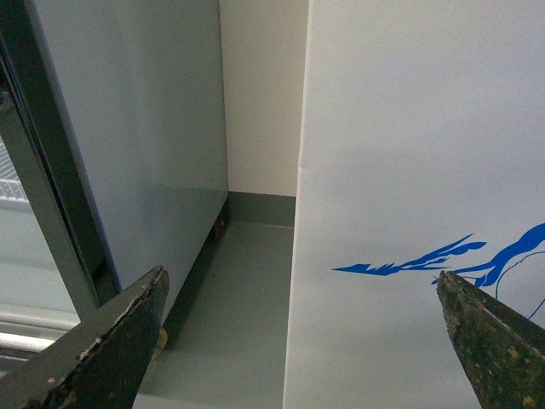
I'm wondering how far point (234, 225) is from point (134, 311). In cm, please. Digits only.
96.6
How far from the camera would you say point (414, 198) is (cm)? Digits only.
24.1
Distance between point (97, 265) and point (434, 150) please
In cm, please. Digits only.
38.2
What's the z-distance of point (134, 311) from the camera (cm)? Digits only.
7.8
